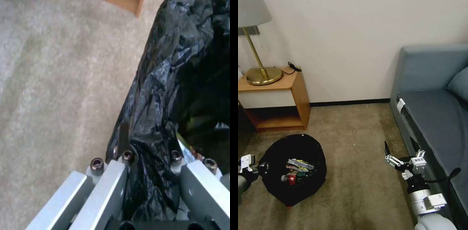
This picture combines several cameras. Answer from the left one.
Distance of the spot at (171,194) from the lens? 8.8 centimetres
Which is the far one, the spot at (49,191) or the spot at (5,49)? the spot at (5,49)
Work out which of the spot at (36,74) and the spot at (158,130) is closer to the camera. the spot at (158,130)
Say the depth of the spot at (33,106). 41.8 centimetres
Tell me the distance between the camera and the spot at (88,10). 56.0 centimetres
